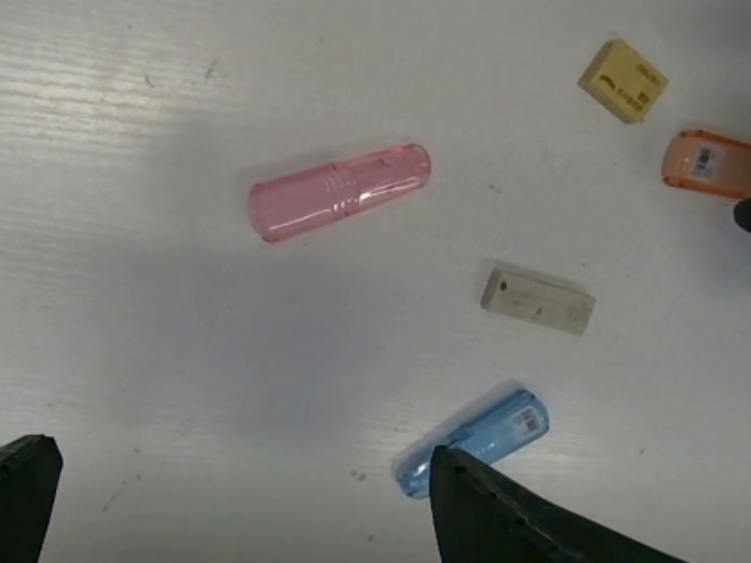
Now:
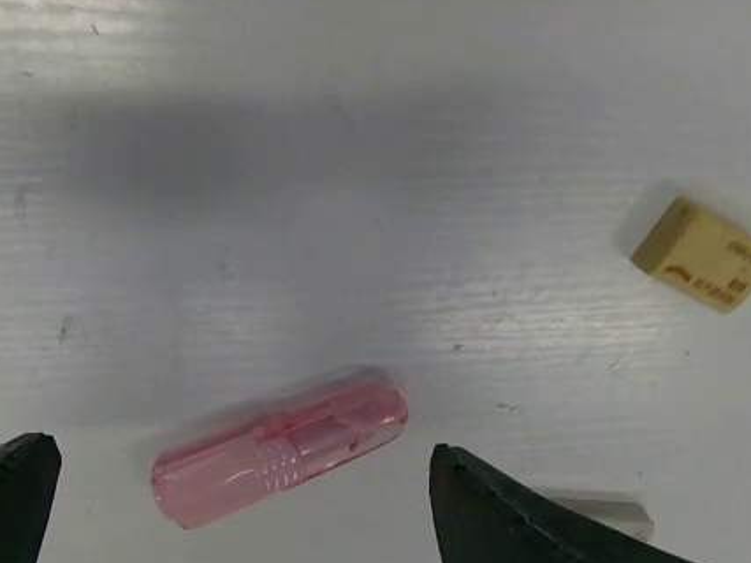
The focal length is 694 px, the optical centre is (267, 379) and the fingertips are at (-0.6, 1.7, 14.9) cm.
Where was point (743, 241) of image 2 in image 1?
[645, 65]
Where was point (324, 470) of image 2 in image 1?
[373, 205]
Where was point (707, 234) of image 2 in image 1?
[624, 56]
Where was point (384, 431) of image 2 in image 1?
[415, 178]
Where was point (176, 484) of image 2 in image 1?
[268, 199]
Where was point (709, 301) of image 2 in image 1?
[627, 108]
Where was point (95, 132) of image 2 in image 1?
out of view
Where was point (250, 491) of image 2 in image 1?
[319, 213]
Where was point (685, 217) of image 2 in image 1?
[611, 45]
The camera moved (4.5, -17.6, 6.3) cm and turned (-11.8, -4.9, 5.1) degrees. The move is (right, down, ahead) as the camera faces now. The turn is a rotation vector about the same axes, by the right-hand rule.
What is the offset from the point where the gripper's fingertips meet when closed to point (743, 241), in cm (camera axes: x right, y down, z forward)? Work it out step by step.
Same point in image 1: (645, 65)
Lens distortion: small
Corrected for the turn = (645, 65) rotated by (11.8, 4.9, -5.1) degrees = (743, -197)
Shift in y = -197 − 241 = -438 px
Pixels from centre = -197 − 379 = -576 px
Depth = (focal length × move down − pixels from centre × move ahead) / shift = (694 × (-17.6) − (-576) × 6.3) / (-438) = (-12214.4 − (-3628.8)) / (-438) = -8585.6 / (-438) = 19.6 cm
Right of the camera ≈ 13.6 cm
Down from the camera ≈ -3.9 cm
From the fingertips = (right, down, depth) − fingertips = (13.6, -3.9, 19.6) − (-0.6, 1.7, 14.9) = (14.2, -5.6, 4.7) cm
Between the fingers? no
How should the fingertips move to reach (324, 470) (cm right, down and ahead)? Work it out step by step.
Same point in image 1: (373, 205)
Lens distortion: small
Corrected for the turn = (373, 205) rotated by (11.8, 4.9, -5.1) degrees = (422, 25)
Shift in y = 25 − 470 = -445 px
Pixels from centre = 25 − 379 = -354 px
Depth = (focal length × move down − pixels from centre × move ahead) / shift = (694 × (-17.6) − (-354) × 6.3) / (-445) = (-12214.4 − (-2230.2)) / (-445) = -9984.2 / (-445) = 22.4 cm
Right of the camera = (x − centre x) × depth / focal length = (324 − 267) × 22.4 / 694 = 1.8 cm
Down from the camera = (y − centre y) × depth / focal length = (470 − 379) × 22.4 / 694 = 2.9 cm
From the fingertips = (right, down, depth) − fingertips = (1.8, 2.9, 22.4) − (-0.6, 1.7, 14.9) = (2.4, 1.2, 7.5) cm
Between the fingers? no
